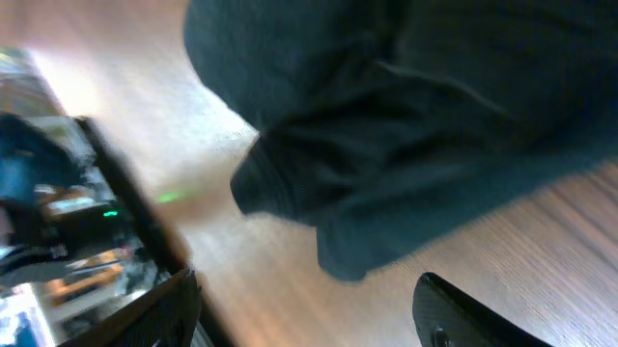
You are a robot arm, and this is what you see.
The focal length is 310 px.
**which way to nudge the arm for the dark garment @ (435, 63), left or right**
right

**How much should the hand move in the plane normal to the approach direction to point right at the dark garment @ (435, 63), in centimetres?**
6.0 centimetres right and 5.7 centimetres up

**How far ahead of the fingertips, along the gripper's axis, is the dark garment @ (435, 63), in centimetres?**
8.4 centimetres

